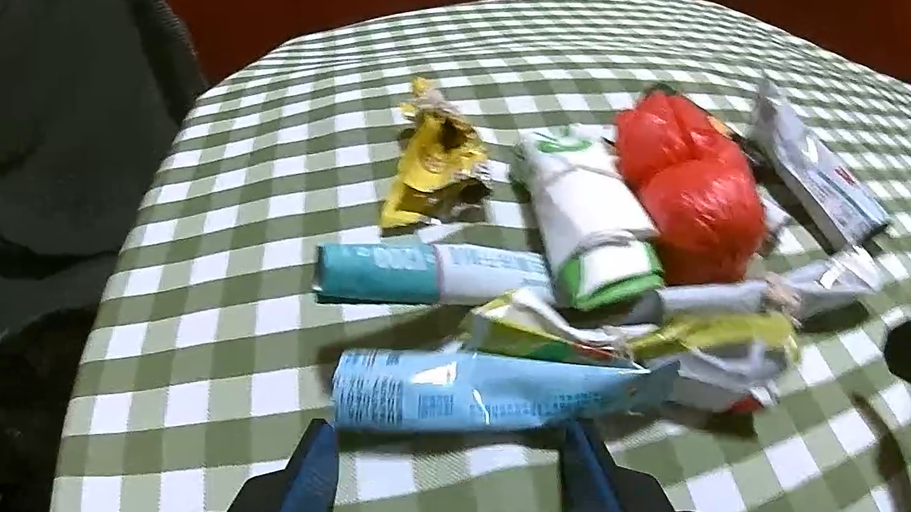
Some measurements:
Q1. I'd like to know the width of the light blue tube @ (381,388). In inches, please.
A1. 0.7in or so.

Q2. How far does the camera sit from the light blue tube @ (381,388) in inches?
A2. About 4.6in.

